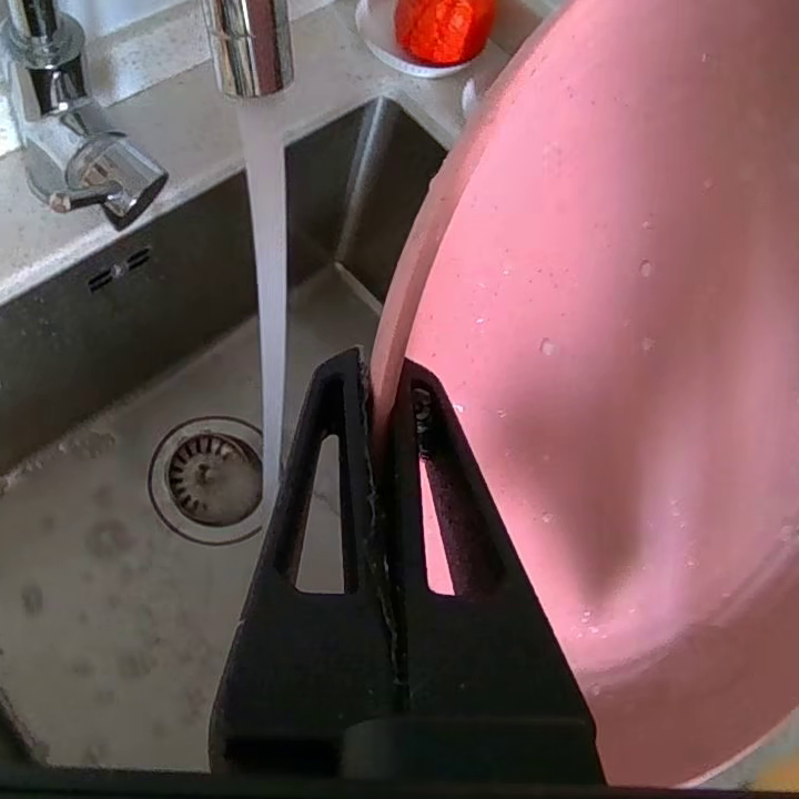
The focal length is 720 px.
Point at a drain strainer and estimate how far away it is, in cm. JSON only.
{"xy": [202, 475], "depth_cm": 63.8}
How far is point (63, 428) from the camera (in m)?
0.620
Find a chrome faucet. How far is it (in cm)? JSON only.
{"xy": [89, 170], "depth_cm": 40.4}
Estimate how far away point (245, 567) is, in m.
0.611
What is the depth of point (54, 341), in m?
0.519
